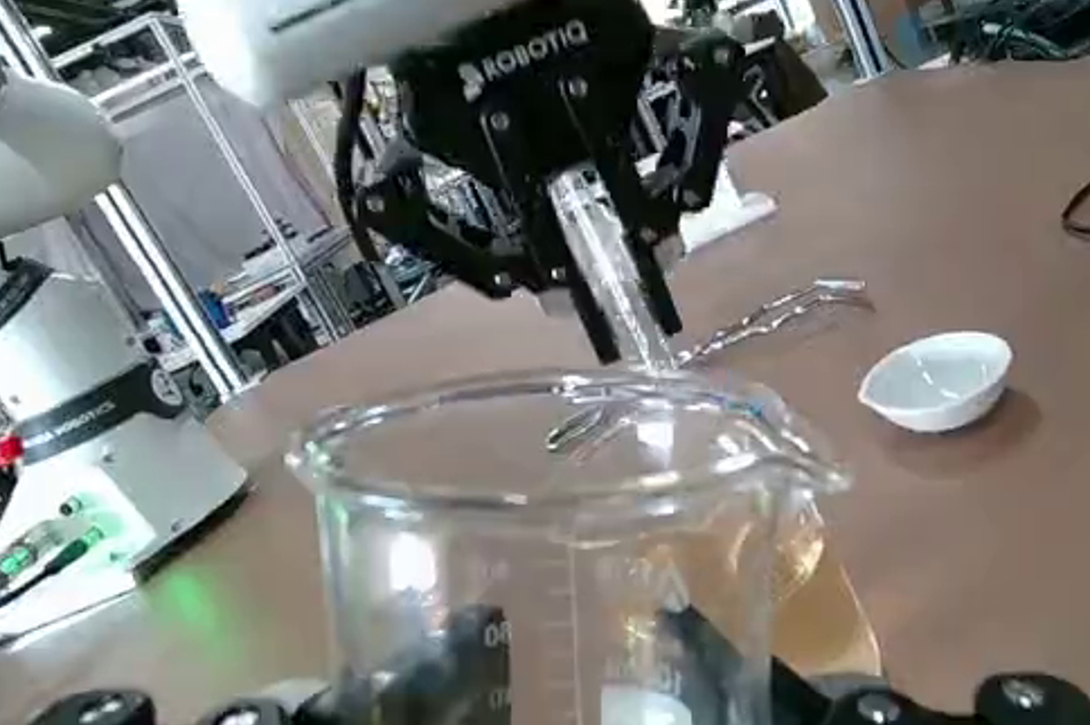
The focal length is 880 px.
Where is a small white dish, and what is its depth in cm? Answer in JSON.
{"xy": [935, 386], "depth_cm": 39.4}
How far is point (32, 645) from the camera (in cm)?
67.6
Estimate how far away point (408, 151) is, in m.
0.284
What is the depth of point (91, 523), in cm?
69.9
